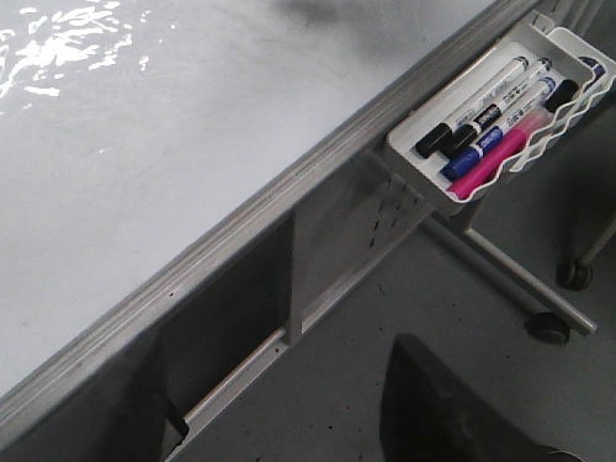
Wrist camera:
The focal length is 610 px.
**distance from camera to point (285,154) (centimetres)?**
30.9 centimetres

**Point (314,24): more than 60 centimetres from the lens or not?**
Nope

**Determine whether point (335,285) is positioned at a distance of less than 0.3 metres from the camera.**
Nope

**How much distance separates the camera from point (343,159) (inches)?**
12.9 inches

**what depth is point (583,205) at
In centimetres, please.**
129.7 centimetres

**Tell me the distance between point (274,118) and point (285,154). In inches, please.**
0.8 inches

